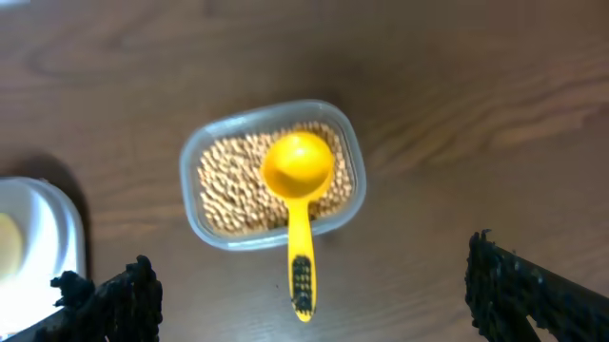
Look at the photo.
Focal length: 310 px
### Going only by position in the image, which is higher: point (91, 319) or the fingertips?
the fingertips

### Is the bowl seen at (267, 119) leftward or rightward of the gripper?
left

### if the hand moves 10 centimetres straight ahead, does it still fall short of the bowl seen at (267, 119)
yes

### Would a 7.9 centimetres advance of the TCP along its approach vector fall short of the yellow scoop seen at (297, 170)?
yes

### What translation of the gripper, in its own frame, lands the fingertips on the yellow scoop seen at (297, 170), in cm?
left by 0.5 centimetres, down by 5.0 centimetres, forward by 19.0 centimetres

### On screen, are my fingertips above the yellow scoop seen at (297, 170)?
no

